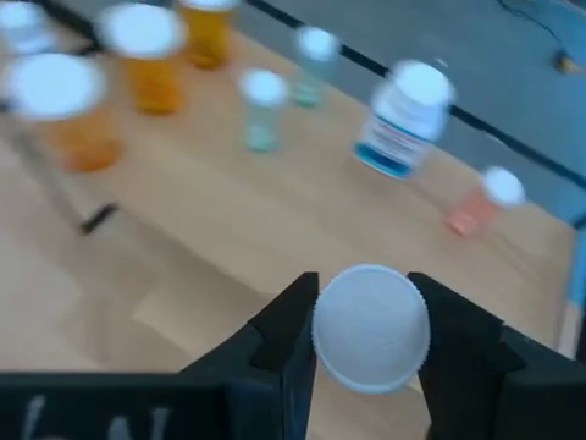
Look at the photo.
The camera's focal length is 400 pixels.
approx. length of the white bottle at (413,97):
3.5 in.
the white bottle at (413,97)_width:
2.3 in.
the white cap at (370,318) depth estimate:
3.5 in.
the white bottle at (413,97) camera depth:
10.6 in.
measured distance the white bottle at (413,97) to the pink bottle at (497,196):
3.5 in.
